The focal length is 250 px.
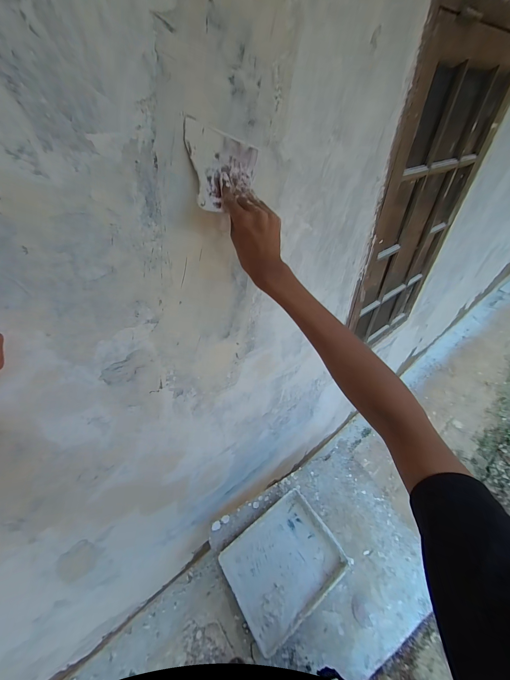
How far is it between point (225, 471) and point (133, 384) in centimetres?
61.9

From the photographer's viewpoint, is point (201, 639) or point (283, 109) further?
point (201, 639)

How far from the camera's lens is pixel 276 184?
0.431m

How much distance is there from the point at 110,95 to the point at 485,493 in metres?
0.543

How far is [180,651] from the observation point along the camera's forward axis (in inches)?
44.15

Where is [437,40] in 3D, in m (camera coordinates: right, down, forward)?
(0.359, -0.590, 0.499)

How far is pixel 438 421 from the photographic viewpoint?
1888mm

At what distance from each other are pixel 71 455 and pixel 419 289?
1499 millimetres

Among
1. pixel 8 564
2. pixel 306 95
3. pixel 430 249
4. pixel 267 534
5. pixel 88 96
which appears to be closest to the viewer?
pixel 88 96

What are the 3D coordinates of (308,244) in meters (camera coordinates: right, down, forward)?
(0.119, -0.212, 0.563)

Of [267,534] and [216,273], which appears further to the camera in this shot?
[267,534]

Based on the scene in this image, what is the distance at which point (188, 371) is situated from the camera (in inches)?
21.32

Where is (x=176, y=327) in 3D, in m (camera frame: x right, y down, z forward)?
(-0.144, -0.023, 0.464)

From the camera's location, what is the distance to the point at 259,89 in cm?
34.0

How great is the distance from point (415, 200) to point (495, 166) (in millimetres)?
711

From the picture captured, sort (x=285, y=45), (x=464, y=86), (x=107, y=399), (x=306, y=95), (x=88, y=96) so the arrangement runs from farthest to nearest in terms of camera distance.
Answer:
(x=464, y=86), (x=107, y=399), (x=306, y=95), (x=285, y=45), (x=88, y=96)

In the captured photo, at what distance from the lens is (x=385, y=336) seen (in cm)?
131.9

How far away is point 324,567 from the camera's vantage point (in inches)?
34.82

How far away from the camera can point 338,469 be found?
110.9 centimetres

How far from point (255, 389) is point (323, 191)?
0.523 m

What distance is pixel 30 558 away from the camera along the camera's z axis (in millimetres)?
547

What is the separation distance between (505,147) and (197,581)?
2418mm

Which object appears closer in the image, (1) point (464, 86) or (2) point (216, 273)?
(2) point (216, 273)
